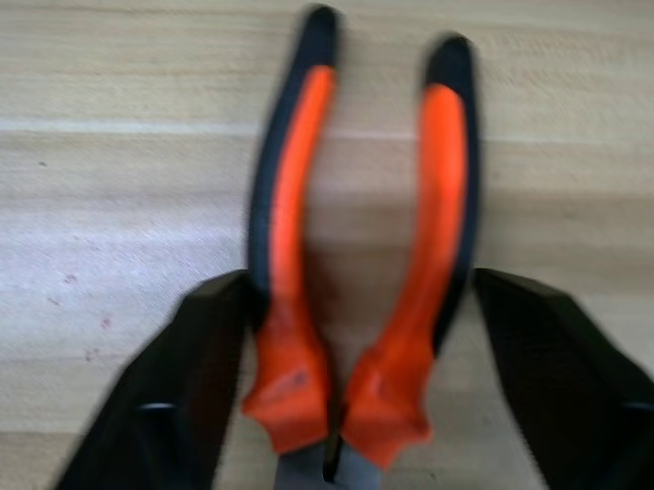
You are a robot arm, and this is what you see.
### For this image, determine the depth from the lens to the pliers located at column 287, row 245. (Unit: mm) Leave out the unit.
92

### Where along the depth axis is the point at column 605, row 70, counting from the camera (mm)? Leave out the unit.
118

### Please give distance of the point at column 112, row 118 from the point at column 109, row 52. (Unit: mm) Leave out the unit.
19

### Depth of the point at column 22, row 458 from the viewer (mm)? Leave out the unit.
103

